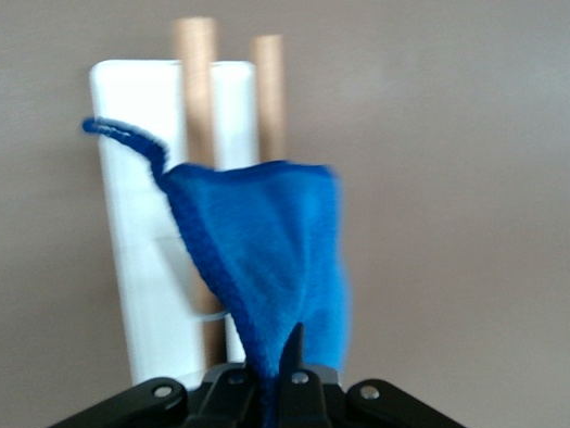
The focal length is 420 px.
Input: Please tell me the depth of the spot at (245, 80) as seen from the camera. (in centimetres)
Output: roughly 30.3 centimetres
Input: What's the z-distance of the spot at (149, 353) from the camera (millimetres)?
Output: roughly 306 millimetres
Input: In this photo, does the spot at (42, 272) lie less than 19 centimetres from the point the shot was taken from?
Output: no
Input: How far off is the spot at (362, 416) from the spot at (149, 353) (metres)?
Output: roughly 0.237 metres
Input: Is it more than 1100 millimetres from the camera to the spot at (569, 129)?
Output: no
